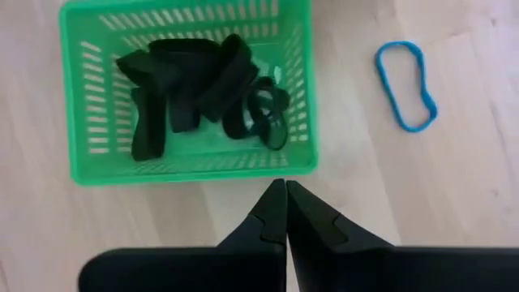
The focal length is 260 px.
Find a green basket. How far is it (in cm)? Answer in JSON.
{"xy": [110, 27], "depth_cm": 17.2}
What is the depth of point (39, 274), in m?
0.222
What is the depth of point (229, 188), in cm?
21.2
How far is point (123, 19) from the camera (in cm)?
16.6
